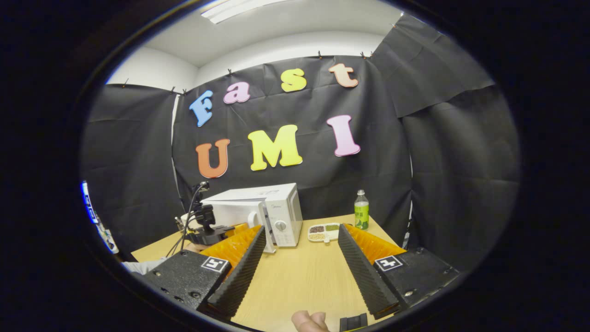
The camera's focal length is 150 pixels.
Find the distance between the microwave oven and the camera. It may not be in the frame, in which case answer "not visible". Answer: 482 millimetres.
For this photo, is point (243, 271) or point (305, 180) closer to the camera? Answer: Point (243, 271).
From the camera, how far is the green bottle? It may not be in the frame, in which case answer "not visible". Answer: 526 millimetres.
Measure the straight-line distance from the divided food tray at (324, 232) to point (404, 244). It may not be in the frame, in which case answer "not visible". Answer: 827 millimetres.
